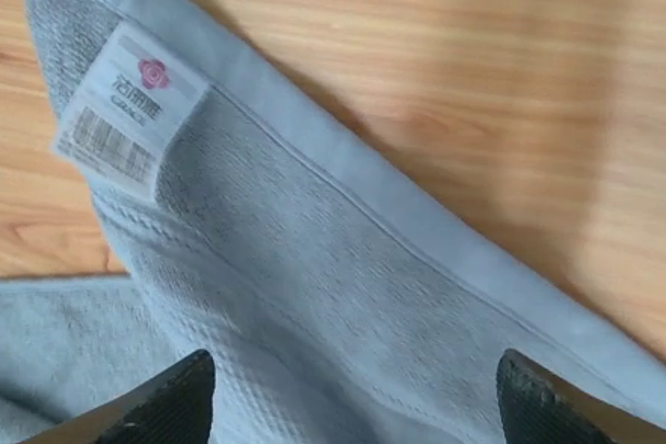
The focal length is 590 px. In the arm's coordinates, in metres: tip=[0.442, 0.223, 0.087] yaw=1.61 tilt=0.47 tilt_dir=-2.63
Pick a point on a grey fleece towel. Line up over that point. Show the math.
Grey fleece towel: pixel (355, 314)
Spot straight below the gripper: (398, 266)
Error right in the image ~ -0.016 m
Error up in the image ~ -0.020 m
Image right, in the arm's axes = (cos(yaw), sin(yaw)) = (cos(1.61), sin(1.61)) = (-0.039, 0.999)
Image up, in the arm's axes = (-sin(yaw), cos(yaw)) = (-0.999, -0.039)
Move = error right * image right + error up * image up = -0.016 * (-0.039, 0.999) + (-0.020) * (-0.999, -0.039) = (0.021, -0.015) m
Goal = tip + move = (0.442, 0.223) + (0.021, -0.015) = (0.463, 0.208) m
Distance to move = sqrt(0.021**2 + (-0.015)**2) = 0.026 m
Lined up to begin with (within 0.02 m)? 0.026 >= 0.02, so no
